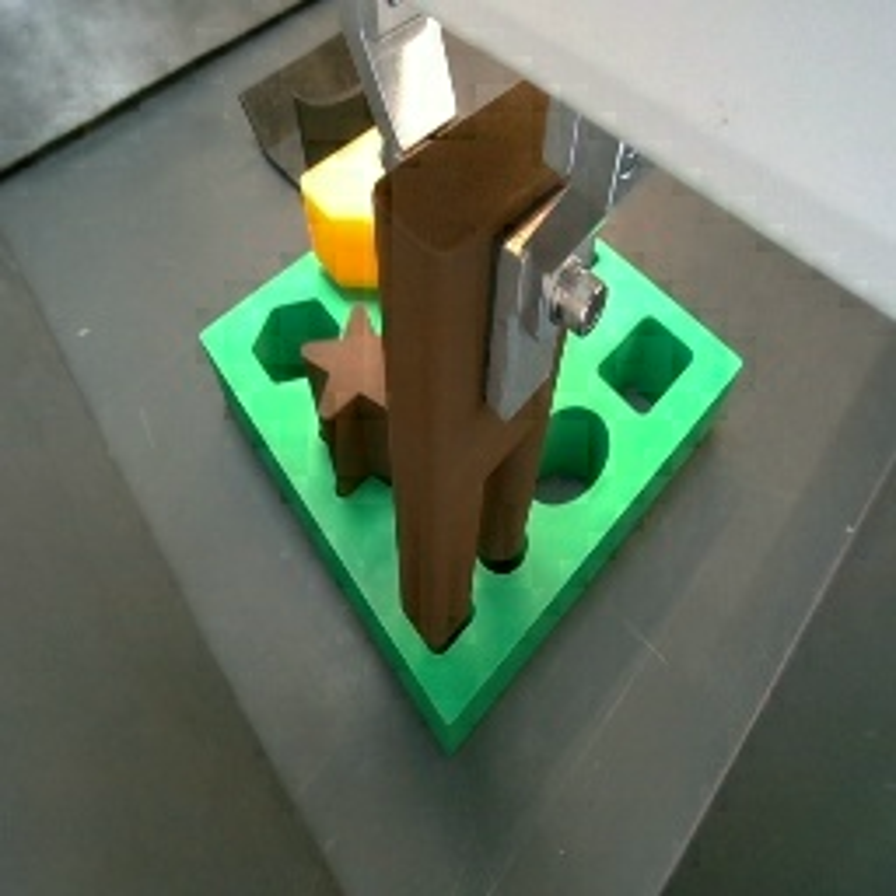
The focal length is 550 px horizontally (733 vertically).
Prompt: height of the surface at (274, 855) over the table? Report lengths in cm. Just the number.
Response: 1.9

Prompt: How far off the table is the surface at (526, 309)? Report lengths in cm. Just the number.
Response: 20.4

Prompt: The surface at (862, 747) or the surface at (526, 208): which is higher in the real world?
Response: surface at (526, 208)

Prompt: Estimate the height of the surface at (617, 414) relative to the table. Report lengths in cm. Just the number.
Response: 4.9

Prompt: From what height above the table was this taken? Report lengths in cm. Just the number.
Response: 29.1

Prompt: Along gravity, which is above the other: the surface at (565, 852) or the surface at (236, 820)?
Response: surface at (236, 820)

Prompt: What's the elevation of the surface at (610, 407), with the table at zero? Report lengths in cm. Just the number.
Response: 5.0

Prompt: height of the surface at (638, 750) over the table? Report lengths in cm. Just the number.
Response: 0.0

